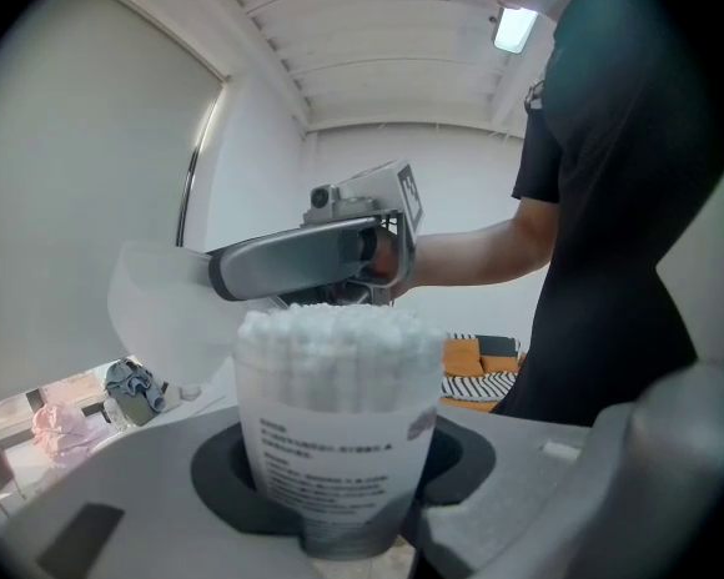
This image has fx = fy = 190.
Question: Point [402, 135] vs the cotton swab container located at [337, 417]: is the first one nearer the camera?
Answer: no

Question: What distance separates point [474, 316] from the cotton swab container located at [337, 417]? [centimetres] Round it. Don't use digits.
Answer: one hundred ninety-two centimetres

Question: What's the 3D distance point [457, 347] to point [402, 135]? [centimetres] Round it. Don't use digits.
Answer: two hundred seventeen centimetres

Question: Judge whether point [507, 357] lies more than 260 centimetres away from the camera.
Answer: no

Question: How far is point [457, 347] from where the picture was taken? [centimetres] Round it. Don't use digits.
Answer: one hundred forty-nine centimetres

